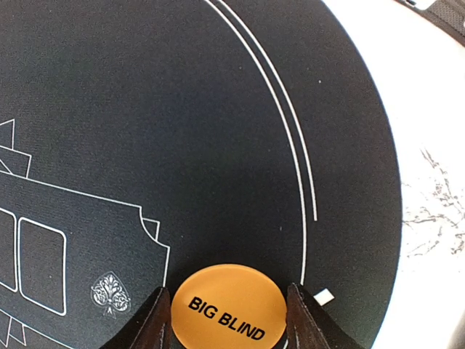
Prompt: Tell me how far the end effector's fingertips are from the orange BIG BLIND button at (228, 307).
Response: Around 3 mm to the orange BIG BLIND button at (228, 307).

